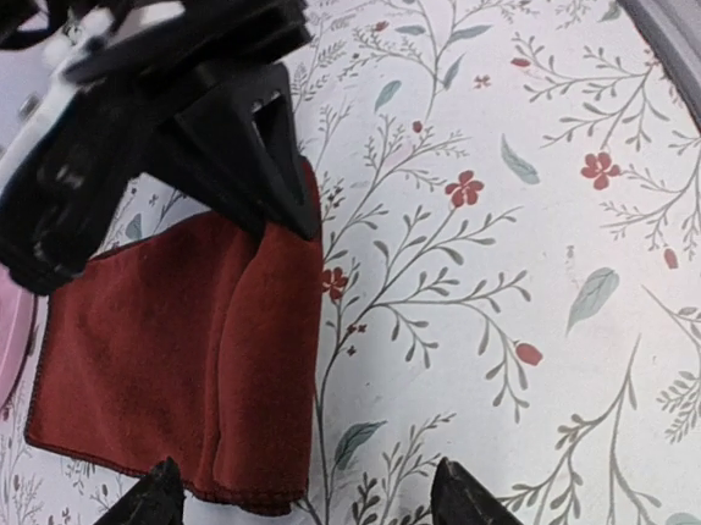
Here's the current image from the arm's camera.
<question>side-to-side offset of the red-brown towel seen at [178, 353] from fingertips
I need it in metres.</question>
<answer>Left: 0.067 m.</answer>
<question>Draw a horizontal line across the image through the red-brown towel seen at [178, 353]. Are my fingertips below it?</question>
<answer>Yes.</answer>
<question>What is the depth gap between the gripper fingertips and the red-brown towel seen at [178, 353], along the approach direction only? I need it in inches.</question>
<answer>4.2 in.</answer>
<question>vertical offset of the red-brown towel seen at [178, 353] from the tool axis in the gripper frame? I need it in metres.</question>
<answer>Down: 0.040 m.</answer>
